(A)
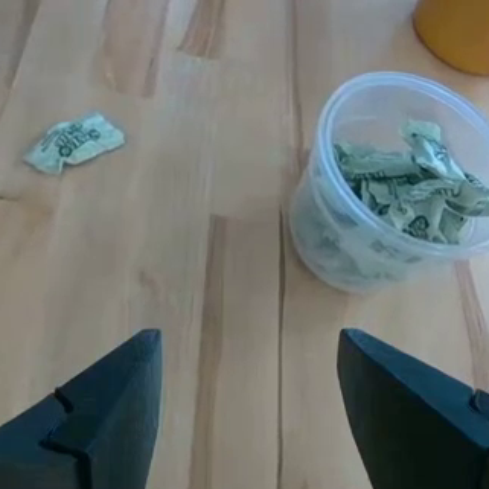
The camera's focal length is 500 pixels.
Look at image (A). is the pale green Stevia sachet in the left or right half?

left

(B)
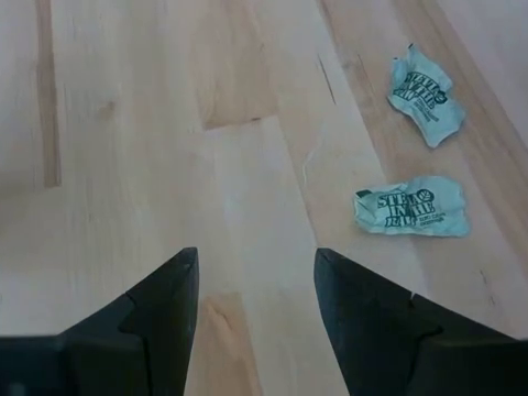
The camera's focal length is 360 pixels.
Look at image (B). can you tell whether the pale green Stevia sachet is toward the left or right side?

right

